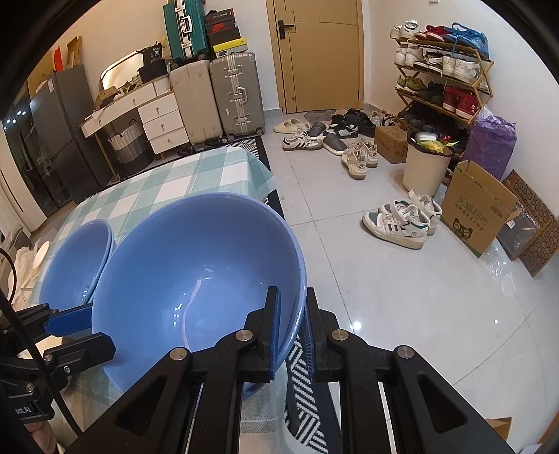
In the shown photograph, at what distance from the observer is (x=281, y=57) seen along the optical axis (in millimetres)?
1638

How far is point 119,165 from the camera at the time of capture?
165.8cm

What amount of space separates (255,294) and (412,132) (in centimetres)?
122.2

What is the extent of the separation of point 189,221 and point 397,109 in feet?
7.567

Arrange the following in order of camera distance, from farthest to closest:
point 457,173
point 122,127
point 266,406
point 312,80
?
point 312,80 > point 122,127 > point 457,173 > point 266,406

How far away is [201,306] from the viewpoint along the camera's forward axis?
193 millimetres

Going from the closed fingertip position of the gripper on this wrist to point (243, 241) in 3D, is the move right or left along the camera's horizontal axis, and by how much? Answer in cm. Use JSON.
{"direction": "left", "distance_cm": 4.3}

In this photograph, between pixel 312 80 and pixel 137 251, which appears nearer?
pixel 137 251

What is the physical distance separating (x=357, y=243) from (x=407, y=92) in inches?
50.55

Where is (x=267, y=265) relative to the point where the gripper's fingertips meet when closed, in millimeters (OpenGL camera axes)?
(-20, 16, -56)

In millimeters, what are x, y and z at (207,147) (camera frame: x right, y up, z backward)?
(-755, 872, -1736)

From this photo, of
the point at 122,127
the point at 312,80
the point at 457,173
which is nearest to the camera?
the point at 457,173

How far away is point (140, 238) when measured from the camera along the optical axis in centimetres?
17.9

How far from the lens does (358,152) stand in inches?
47.38

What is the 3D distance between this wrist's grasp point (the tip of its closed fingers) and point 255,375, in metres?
0.063

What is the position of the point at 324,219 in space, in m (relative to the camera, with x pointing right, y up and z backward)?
(0.173, 0.107, -1.027)

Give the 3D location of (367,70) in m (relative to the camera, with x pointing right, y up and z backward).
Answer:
(0.933, 2.047, -1.820)

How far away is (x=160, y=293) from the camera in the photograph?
0.617ft

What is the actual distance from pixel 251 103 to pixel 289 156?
0.672 m

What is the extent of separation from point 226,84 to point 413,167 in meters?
1.539

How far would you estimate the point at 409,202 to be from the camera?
85.1 centimetres

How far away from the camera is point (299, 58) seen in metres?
1.669

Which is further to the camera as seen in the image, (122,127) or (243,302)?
(122,127)

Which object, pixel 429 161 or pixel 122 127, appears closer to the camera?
pixel 429 161

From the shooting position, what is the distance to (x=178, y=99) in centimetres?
134.8

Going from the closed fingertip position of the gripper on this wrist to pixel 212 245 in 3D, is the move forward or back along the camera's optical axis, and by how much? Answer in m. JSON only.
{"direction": "forward", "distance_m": 0.078}

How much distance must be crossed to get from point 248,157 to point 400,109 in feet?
6.453
